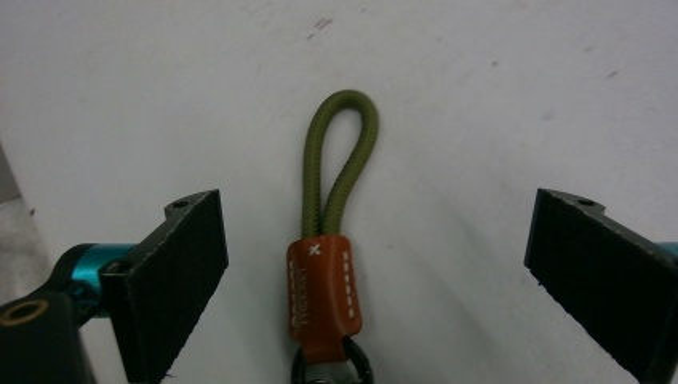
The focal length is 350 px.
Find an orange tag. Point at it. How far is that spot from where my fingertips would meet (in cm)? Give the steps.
Where the fingertips would meet: at (366, 211), depth ≈ 11.2 cm
Orange tag: at (325, 319), depth ≈ 11.0 cm
Ahead = object depth - fingertip depth = 11.0 - 11.2 = -0.2 cm
Right of the fingertips ≈ -1.3 cm
Down from the fingertips ≈ 3.4 cm
Total distance = √(ahead² + right² + down²) = √((-0.2)² + (-1.3)² + 3.4²) = 3.6 cm
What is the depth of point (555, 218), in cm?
8.3
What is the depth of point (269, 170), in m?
0.15
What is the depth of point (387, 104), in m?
0.15
